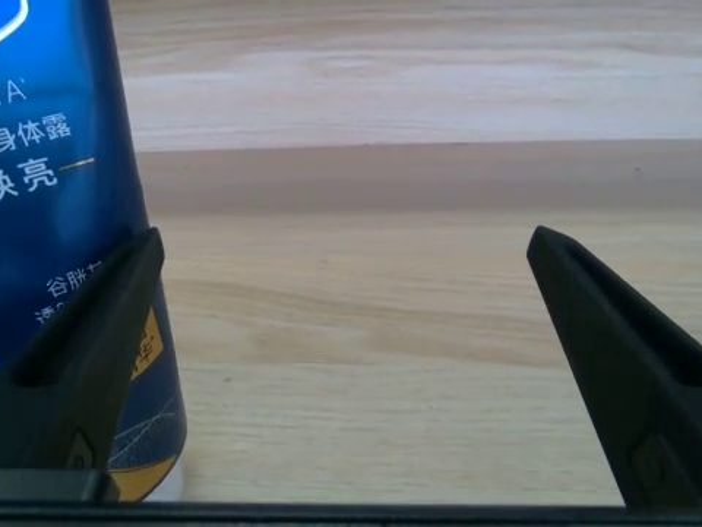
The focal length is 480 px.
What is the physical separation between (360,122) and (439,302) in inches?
9.56

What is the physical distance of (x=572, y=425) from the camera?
20.0 centimetres

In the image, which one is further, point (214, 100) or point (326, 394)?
point (214, 100)

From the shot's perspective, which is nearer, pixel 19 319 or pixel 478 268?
pixel 19 319

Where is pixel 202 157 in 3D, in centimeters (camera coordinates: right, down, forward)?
(-14.4, -10.2, 45.1)

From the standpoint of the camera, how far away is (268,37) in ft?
1.34

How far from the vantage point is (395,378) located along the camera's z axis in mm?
220

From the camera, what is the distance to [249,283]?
0.28 metres

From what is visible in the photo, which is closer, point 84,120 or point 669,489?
point 669,489

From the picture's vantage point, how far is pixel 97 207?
106 millimetres

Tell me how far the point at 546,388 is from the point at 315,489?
110 mm

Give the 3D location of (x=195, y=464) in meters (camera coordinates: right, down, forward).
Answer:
(-0.062, 0.080, 0.185)

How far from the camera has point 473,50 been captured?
410mm

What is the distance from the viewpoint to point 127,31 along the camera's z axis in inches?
16.07

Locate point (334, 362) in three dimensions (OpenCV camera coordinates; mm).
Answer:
(-8, 47, 229)

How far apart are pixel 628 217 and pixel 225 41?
0.35 metres

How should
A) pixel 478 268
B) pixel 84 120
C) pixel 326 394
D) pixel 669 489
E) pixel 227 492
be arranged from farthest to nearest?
pixel 478 268 > pixel 326 394 > pixel 227 492 > pixel 84 120 > pixel 669 489

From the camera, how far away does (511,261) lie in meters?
0.30

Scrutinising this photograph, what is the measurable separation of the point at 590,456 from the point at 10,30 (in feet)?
0.72

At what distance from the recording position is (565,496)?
0.17m

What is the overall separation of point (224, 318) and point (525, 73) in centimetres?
33.3

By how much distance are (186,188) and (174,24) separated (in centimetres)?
14.6

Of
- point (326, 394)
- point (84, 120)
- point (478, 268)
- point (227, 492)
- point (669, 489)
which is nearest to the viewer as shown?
point (669, 489)
